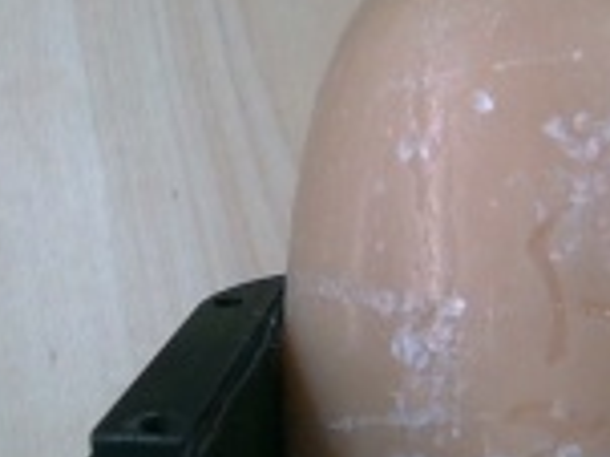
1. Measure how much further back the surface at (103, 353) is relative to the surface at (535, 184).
14.1 cm
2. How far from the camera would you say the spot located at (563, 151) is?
6.7 cm
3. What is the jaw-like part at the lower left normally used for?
Gripping and holding objects.
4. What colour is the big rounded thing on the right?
It is a tan, light brown colour with whitish specks and shiny patches.
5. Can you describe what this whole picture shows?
A large, smooth, rounded tan object with whitish marks fills the right side of this blurry close-up. A black gripper part with small round holes sits beside it at the lower left. Behind them is a pale surface with a wood-like grain.
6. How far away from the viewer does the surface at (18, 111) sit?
22.1 cm
